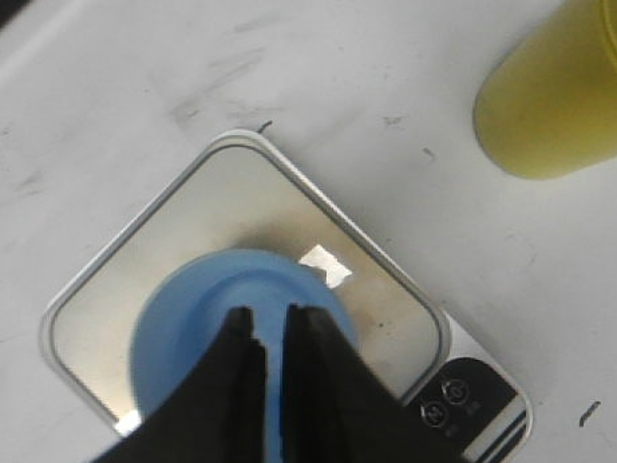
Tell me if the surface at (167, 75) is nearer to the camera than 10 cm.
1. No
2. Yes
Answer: 1
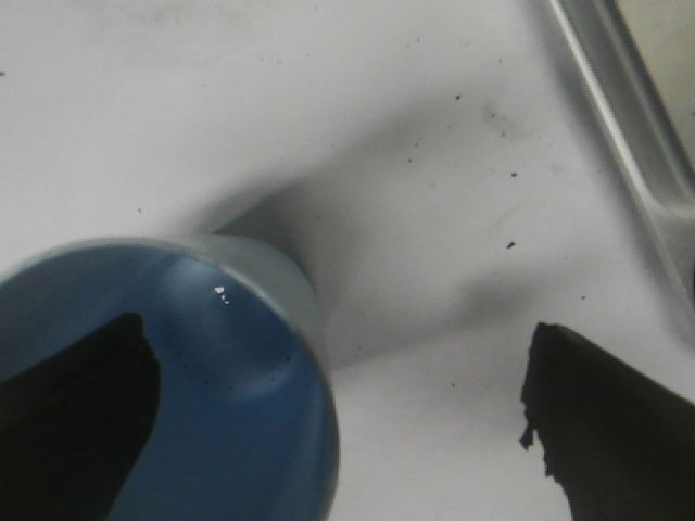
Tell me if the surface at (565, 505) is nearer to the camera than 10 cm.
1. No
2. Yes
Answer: 1
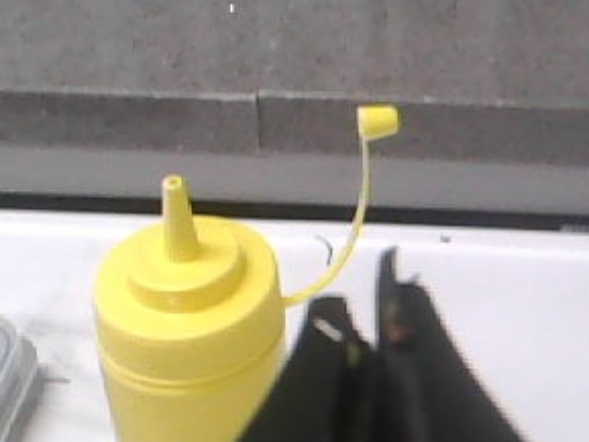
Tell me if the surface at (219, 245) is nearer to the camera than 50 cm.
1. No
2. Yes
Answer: 2
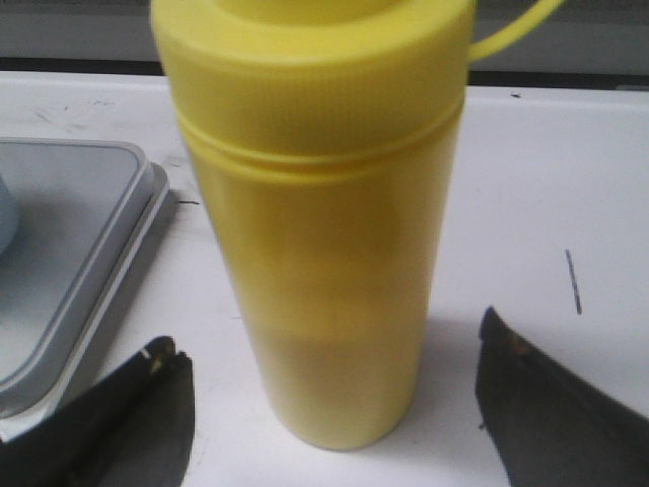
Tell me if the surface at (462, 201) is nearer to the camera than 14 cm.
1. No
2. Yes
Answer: 1
